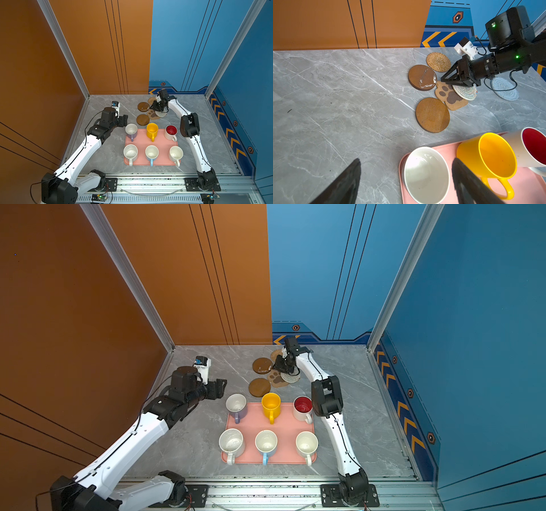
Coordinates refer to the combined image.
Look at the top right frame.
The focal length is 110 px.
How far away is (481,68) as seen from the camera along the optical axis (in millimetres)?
315

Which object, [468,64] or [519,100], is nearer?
[468,64]

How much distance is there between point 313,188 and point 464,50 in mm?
521

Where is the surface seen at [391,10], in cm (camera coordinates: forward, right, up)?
(39.5, -6.2, 30.1)

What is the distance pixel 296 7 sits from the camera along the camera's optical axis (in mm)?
328

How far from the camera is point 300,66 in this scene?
37.6 centimetres

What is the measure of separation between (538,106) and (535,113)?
0.04 metres

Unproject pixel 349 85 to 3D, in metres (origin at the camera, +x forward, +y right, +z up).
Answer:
(0.371, -0.198, 0.052)

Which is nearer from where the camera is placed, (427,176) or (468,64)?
(427,176)

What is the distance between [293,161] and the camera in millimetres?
260

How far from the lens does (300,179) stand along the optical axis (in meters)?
0.25

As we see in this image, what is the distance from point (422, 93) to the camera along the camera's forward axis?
1.324ft

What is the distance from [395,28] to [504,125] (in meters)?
0.52

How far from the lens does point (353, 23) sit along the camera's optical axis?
399 millimetres

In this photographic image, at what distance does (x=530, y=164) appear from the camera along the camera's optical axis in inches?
11.15

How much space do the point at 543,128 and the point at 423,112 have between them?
43.7cm

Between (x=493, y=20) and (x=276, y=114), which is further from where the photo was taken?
(x=276, y=114)
